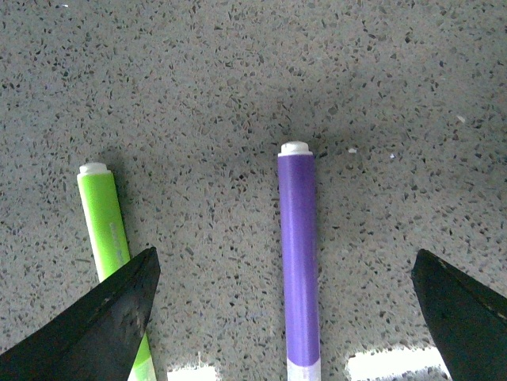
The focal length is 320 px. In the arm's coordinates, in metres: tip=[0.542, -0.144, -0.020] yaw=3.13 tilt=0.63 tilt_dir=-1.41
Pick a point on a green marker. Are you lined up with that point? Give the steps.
Green marker: pixel (96, 180)
Where the gripper would land if lowered straight down: (282, 252)
Offset right in the picture ≈ -0.084 m
Offset up in the picture ≈ 0.030 m
Picture right, in the arm's axes = (cos(yaw), sin(yaw)) = (cos(3.13), sin(3.13)) = (-1.000, 0.012)
Picture up, in the arm's axes = (-sin(yaw), cos(yaw)) = (-0.012, -1.000)
Move = offset right * picture right + offset up * picture up = -0.084 * (-1.000, 0.012) + 0.030 * (-0.012, -1.000) = (0.084, -0.031) m
New position = tip + move = (0.542, -0.144) + (0.084, -0.031) = (0.626, -0.175) m
Distance to move = sqrt(0.084^2 + (-0.031)^2) = 0.090 m
Lined up (within 0.02 m)? 0.090 >= 0.02, so no
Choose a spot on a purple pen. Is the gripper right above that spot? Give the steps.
Purple pen: pixel (296, 171)
Where the gripper would land if lowered straight down: (282, 252)
Offset right in the picture ≈ 0.005 m
Offset up in the picture ≈ 0.034 m
Picture right, in the arm's axes = (cos(yaw), sin(yaw)) = (cos(3.13), sin(3.13)) = (-1.000, 0.012)
Picture up, in the arm's axes = (-sin(yaw), cos(yaw)) = (-0.012, -1.000)
Move = offset right * picture right + offset up * picture up = 0.005 * (-1.000, 0.012) + 0.034 * (-0.012, -1.000) = (-0.005, -0.034) m
New position = tip + move = (0.542, -0.144) + (-0.005, -0.034) = (0.537, -0.178) m
Distance to move = sqrt((-0.005)^2 + (-0.034)^2) = 0.034 m
Lined up (within 0.02 m)? 0.034 >= 0.02, so no
